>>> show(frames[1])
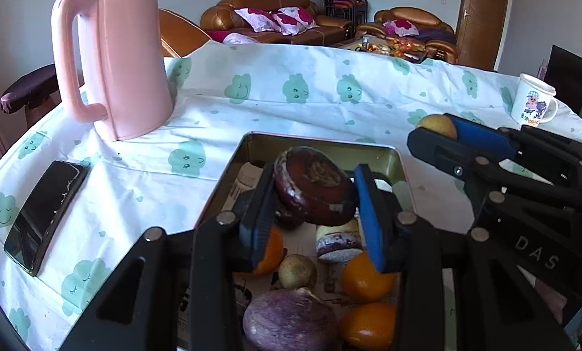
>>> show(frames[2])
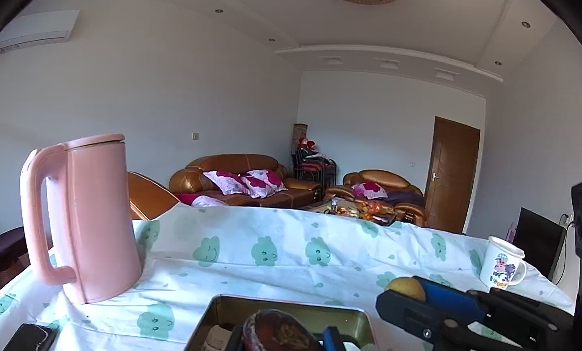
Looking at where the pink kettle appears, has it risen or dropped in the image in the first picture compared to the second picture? risen
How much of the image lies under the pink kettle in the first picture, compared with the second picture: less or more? more
